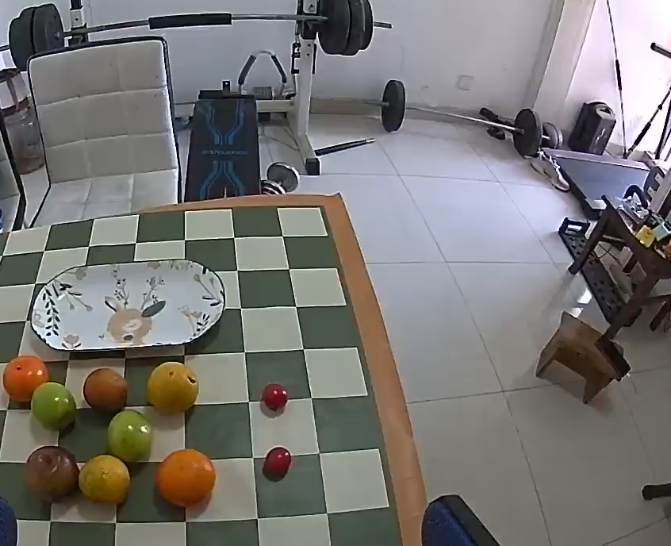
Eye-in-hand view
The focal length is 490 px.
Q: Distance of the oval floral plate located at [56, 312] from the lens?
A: 24.6 in
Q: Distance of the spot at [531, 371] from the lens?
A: 65.6 in
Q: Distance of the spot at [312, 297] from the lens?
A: 28.8 in
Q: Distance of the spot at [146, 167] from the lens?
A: 54.3 in
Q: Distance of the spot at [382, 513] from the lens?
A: 20.5 in
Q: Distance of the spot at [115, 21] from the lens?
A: 78.4 in
